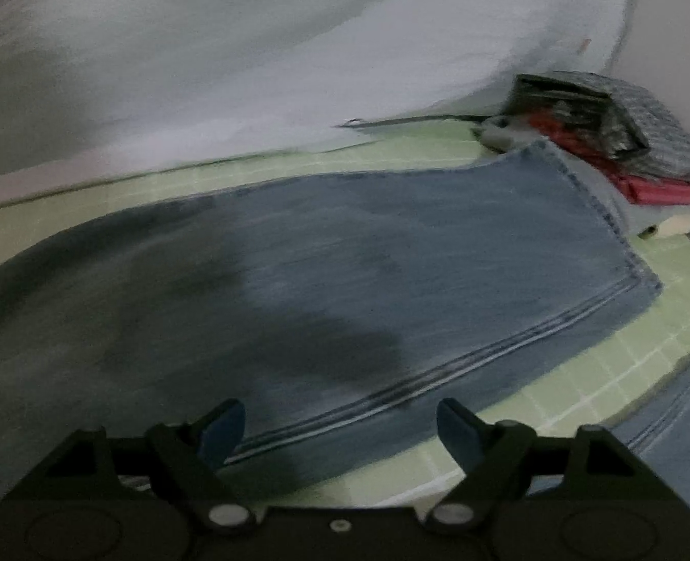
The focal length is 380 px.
- What distance separates the spot at pixel <439, 345> from the camera? Answer in m.
- 0.204 m.
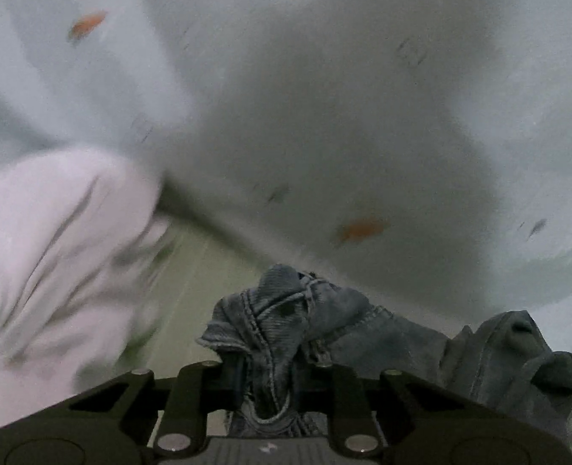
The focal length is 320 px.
- What distance separates the spot at pixel <473, 67> from the camera? Answer in m.
- 0.266 m.
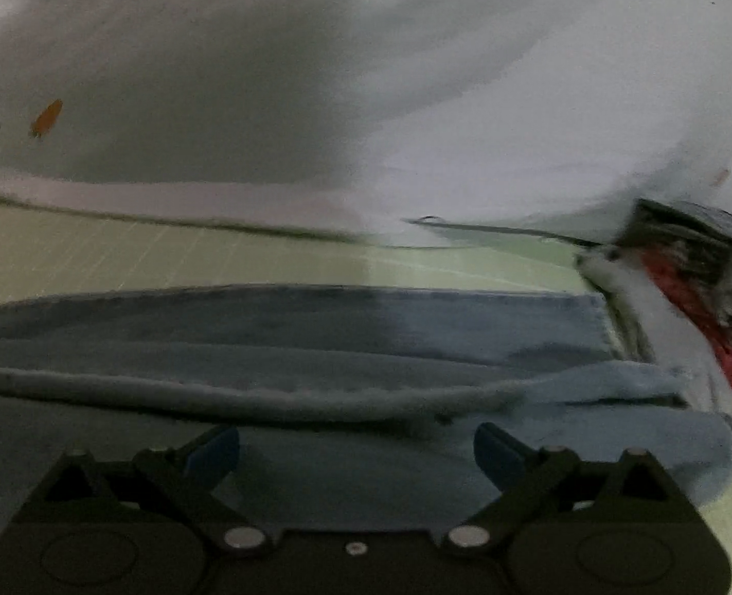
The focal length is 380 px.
- What distance separates the spot at pixel <263, 95> from the camera? Answer in m.
- 0.288 m.
